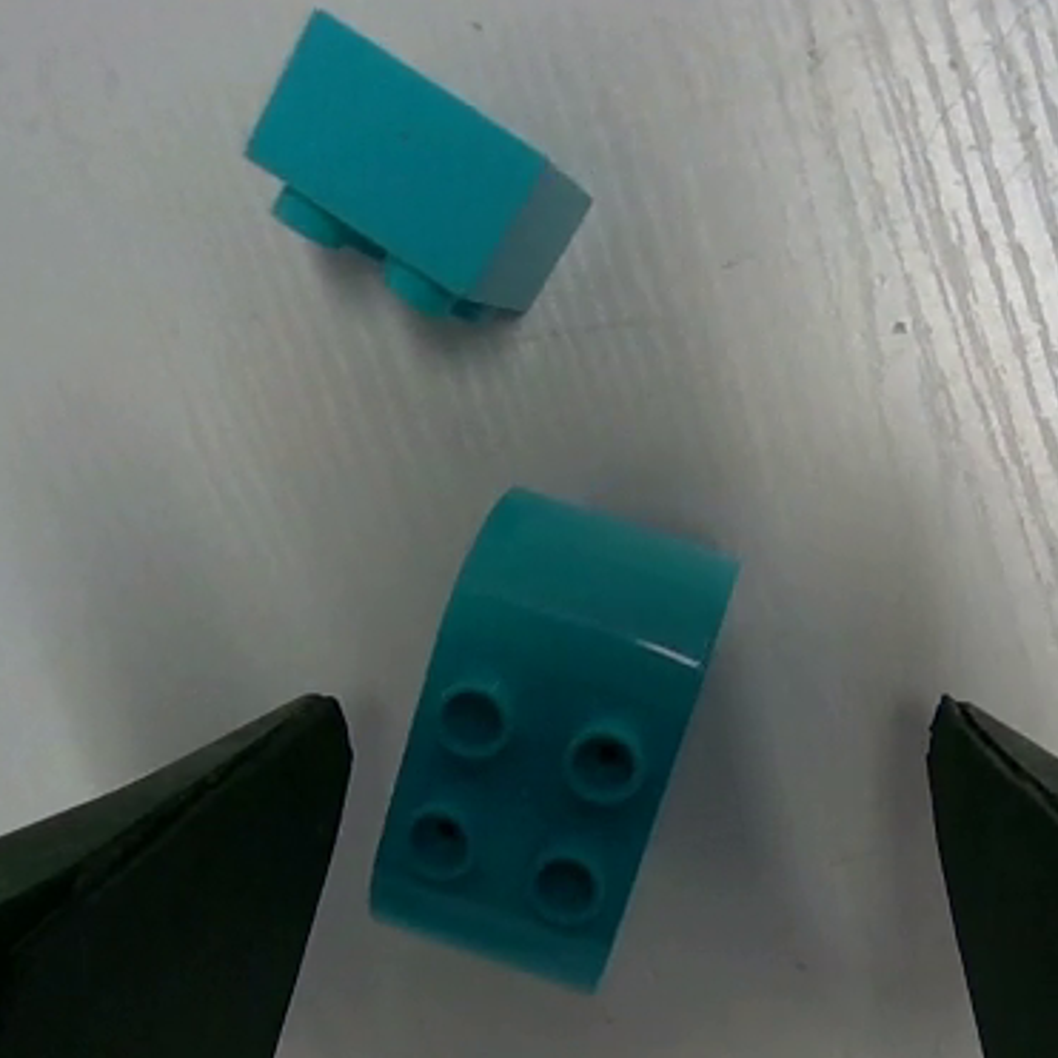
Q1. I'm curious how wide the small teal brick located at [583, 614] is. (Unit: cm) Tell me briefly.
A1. The physical width of the small teal brick located at [583, 614] comes out to 3.1 centimeters.

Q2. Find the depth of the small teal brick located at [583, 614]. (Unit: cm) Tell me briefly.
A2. The distance between the lens and the small teal brick located at [583, 614] is 13.2 centimeters.

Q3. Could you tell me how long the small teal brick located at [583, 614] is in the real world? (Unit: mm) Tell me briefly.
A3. The longest visible dimension of the small teal brick located at [583, 614] is 57 millimeters.

